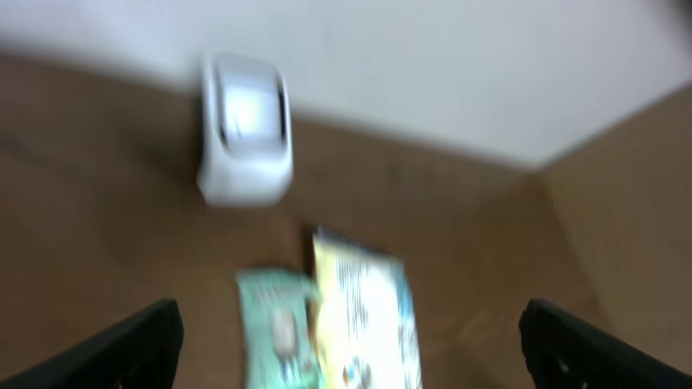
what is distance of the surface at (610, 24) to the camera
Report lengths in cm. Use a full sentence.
The range from the camera to the surface at (610, 24) is 46.7cm.
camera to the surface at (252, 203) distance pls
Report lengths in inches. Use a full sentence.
The surface at (252, 203) lies at roughly 15.3in from the camera.
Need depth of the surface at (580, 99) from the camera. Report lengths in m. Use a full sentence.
The estimated depth of the surface at (580, 99) from the camera is 0.627m.
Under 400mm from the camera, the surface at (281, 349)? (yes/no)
Yes
